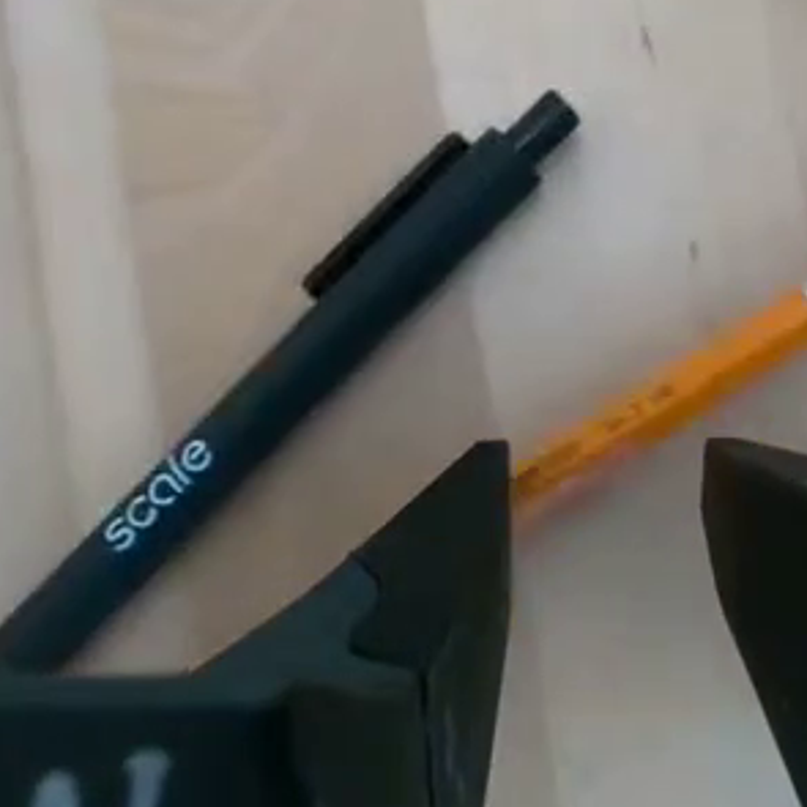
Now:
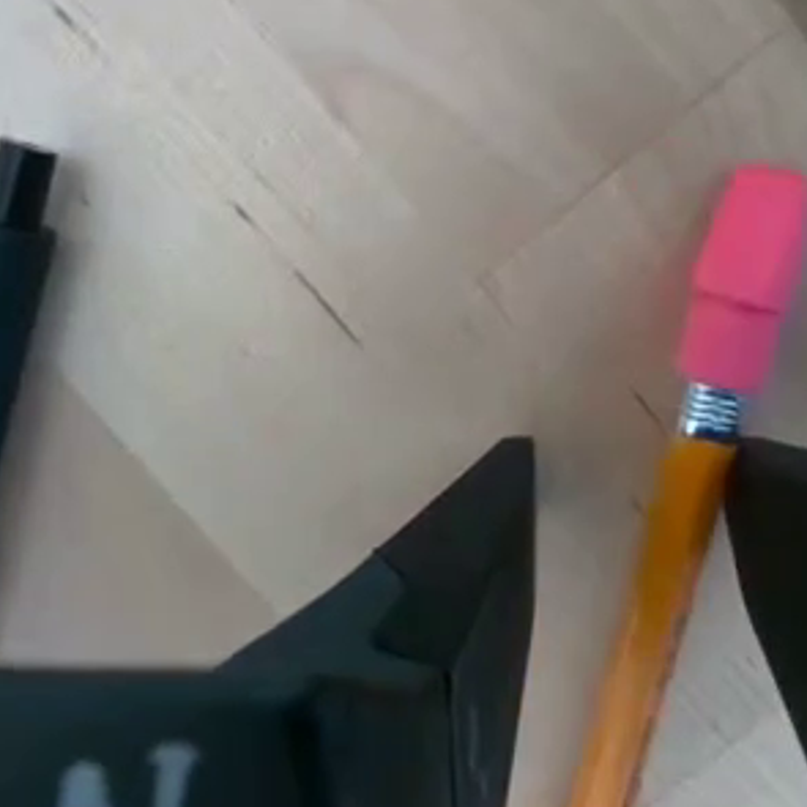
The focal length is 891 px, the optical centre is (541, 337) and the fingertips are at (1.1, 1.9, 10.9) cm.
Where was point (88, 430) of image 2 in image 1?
[459, 337]
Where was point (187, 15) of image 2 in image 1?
[738, 87]
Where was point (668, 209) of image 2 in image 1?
out of view
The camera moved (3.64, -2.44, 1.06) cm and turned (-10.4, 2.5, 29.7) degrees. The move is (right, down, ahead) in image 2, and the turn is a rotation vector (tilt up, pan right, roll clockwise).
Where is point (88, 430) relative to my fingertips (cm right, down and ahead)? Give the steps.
Match in image 1: (459, 337)
Lens distortion: small
Without the rotation = (459, 337) rotated by (10.4, -2.5, -29.7) degrees = (389, 232)
Disparity in x = 389 - 88 = 301 px
Pixels from centre = 389 - 541 = -152 px
Depth = (focal length · move right - pixels from centre · move ahead) / disparity = (891 · 3.64 - (-152) · 1.06) / 301 = (3243.24 - (-161.12)) / 301 = 3404.36 / 301 = 11.3 cm
Right of the camera = (x - centre x) · depth / focal length = (88 - 541) · 11.3 / 891 = -5.7 cm
Down from the camera = (y - centre y) · depth / focal length = (430 - 337) · 11.3 / 891 = 1.2 cm
From the fingertips = (right, down, depth) - fingertips = (-5.7, 1.2, 11.3) - (1.1, 1.9, 10.9) = (-6.8, -0.7, 0.4) cm
Is that point where the fingertips would close? no
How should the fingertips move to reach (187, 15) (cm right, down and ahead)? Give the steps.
Match in image 1: (738, 87)
Lens distortion: small
Without the rotation = (738, 87) rotated by (10.4, -2.5, -29.7) degrees = (510, -152)
Disparity in x = 510 - 187 = 323 px
Pixels from centre = 510 - 541 = -31 px
Depth = (focal length · move right - pixels from centre · move ahead) / disparity = (891 · 3.64 - (-31) · 1.06) / 323 = (3243.24 - (-32.86)) / 323 = 3276.1 / 323 = 10.1 cm
Right of the camera = (x - centre x) · depth / focal length = (187 - 541) · 10.1 / 891 = -4.0 cm
Down from the camera = (y - centre y) · depth / focal length = (15 - 337) · 10.1 / 891 = -3.7 cm
From the fingertips = (right, down, depth) - fingertips = (-4.0, -3.7, 10.1) - (1.1, 1.9, 10.9) = (-5.1, -5.6, -0.8) cm
Is that point where the fingertips would close? no
